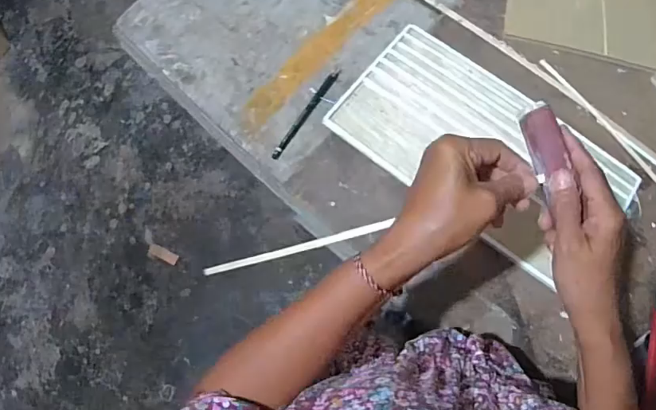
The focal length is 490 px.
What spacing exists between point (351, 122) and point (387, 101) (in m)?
0.048

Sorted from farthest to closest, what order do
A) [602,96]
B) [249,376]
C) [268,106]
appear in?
[268,106] → [602,96] → [249,376]

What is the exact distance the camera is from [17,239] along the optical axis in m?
1.686

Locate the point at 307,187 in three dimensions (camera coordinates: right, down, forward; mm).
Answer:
(-23, -20, 544)

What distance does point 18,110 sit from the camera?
6.044 ft

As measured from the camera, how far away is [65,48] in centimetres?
188.4

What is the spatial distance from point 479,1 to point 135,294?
4.523ft

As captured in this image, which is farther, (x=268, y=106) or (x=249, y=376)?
(x=268, y=106)

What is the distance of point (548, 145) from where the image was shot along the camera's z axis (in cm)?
31.8

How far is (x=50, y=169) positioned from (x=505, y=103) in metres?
1.767

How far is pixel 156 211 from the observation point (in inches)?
62.22

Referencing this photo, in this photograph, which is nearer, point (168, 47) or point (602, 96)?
point (602, 96)

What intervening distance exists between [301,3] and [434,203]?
0.487 meters

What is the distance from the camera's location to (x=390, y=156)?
53.0 cm

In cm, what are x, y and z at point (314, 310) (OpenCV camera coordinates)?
(-1.0, 7.2, 33.0)

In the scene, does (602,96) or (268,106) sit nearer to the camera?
(602,96)

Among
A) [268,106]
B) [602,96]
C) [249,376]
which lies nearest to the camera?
[249,376]

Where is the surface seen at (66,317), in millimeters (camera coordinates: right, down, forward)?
(-946, 427, 1564)

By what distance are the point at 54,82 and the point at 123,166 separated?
62.7 cm

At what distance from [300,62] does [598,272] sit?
492mm

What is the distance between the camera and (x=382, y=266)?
1.018ft

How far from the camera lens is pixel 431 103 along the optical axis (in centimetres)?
53.6

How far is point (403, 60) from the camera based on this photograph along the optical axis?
0.558 m
